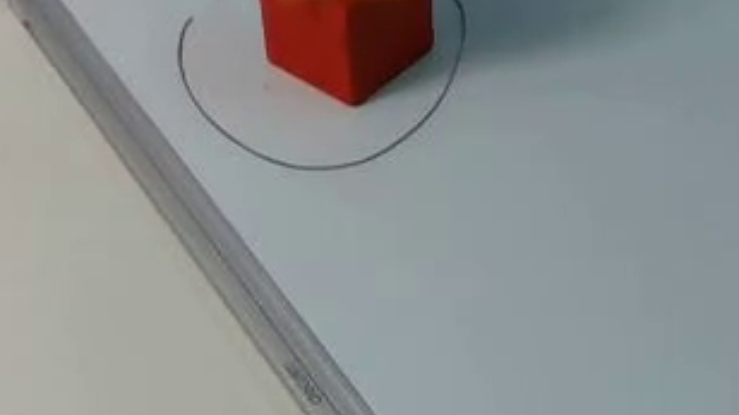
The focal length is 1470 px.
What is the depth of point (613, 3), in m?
0.632
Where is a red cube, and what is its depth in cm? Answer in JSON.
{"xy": [346, 44], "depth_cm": 56.6}
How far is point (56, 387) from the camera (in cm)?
50.9
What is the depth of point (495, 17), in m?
0.629
